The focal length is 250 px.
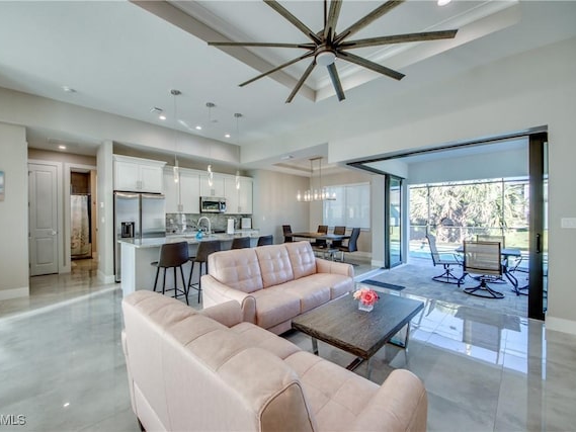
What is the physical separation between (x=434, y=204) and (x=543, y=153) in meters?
4.42

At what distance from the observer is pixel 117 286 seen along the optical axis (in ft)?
15.0

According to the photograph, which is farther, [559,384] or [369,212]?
[369,212]

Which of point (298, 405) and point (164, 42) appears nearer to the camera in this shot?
point (298, 405)

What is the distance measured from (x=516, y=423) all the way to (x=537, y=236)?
2.61 m

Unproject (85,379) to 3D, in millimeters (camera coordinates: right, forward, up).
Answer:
(-1683, 2036, -1360)

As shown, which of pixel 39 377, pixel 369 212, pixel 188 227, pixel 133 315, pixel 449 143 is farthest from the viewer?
pixel 369 212

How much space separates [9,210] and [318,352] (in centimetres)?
515

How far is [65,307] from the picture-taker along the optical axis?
3.56m

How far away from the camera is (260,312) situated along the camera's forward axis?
2425 mm

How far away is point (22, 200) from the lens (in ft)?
13.1

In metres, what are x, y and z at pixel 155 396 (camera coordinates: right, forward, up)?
(-0.63, 1.17, -0.85)

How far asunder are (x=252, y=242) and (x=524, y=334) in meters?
4.13

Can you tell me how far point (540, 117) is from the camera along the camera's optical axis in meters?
3.12

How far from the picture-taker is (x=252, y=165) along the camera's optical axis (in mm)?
7112

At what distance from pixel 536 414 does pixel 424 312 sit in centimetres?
183

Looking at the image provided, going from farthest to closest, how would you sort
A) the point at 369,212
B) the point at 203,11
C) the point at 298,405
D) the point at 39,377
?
1. the point at 369,212
2. the point at 203,11
3. the point at 39,377
4. the point at 298,405

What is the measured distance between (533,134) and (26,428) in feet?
18.7

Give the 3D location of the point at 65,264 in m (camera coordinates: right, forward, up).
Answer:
(-5.23, 5.73, -1.14)

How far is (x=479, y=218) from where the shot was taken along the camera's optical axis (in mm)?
7045

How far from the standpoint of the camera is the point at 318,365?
1498 mm

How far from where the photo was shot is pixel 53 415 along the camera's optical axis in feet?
5.50

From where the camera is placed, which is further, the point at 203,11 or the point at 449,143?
the point at 449,143
